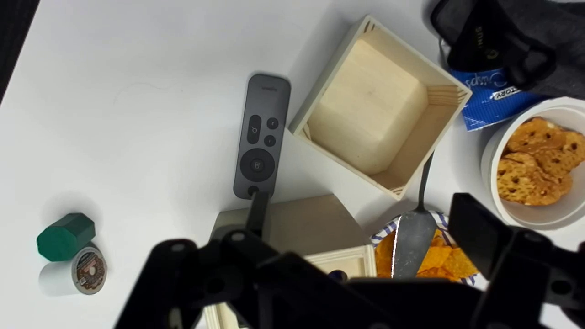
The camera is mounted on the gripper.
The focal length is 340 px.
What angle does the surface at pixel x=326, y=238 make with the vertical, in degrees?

approximately 0 degrees

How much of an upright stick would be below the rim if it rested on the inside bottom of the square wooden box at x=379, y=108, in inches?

approximately 2 inches

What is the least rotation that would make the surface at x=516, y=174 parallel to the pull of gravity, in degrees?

approximately 61 degrees

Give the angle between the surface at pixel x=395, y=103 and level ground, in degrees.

approximately 1 degree

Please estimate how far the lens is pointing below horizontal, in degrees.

approximately 77 degrees

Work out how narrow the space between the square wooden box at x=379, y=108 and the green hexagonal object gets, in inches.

approximately 9 inches

